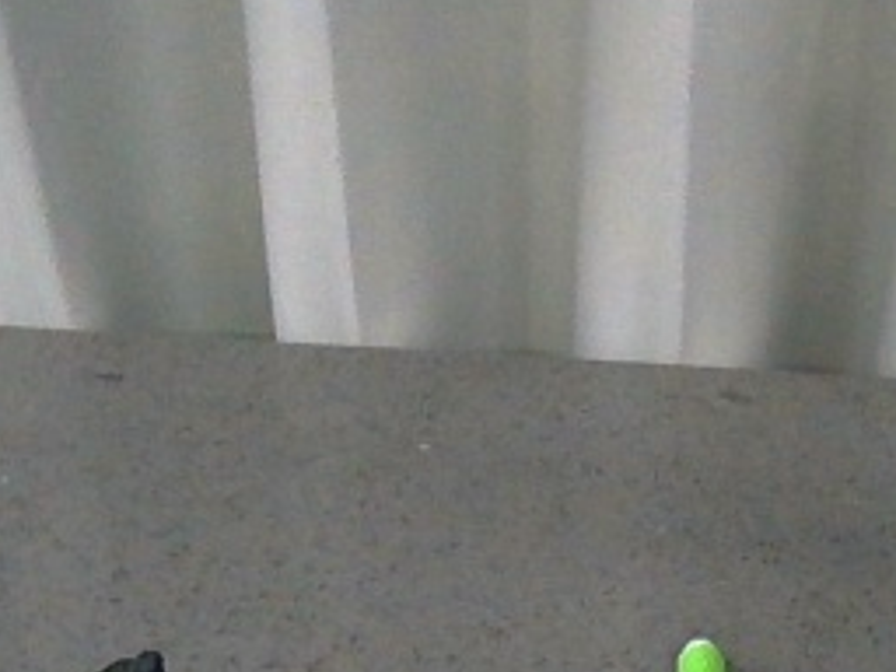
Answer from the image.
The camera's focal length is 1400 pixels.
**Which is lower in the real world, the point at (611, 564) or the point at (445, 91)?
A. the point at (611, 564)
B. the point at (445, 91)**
A. the point at (611, 564)

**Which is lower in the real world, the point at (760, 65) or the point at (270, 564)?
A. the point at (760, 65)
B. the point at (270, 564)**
B. the point at (270, 564)

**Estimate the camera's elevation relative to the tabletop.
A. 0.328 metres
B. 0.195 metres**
A. 0.328 metres

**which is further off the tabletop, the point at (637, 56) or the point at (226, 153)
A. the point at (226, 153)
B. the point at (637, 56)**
B. the point at (637, 56)

